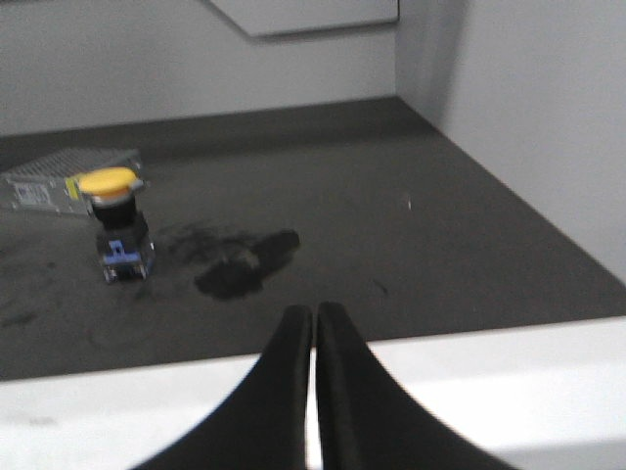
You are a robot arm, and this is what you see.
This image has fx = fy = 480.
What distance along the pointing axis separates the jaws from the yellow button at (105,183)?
23.0 centimetres.
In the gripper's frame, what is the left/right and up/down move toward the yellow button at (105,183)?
The gripper should go 14.0 centimetres left and 2.9 centimetres down.
